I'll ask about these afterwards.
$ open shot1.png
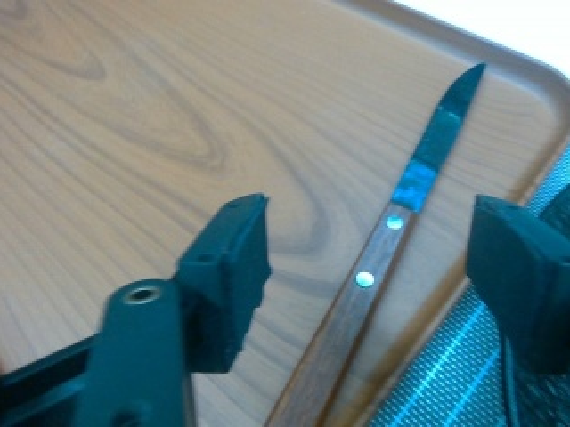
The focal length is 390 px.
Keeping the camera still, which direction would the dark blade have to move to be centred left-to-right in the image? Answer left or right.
left

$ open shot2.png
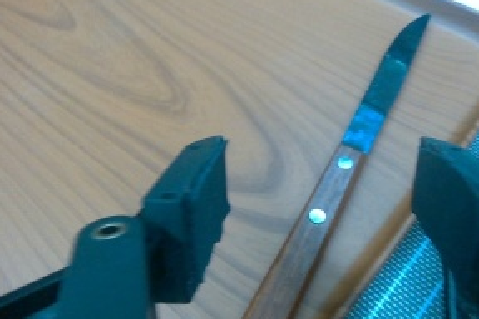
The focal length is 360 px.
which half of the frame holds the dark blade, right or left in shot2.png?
right

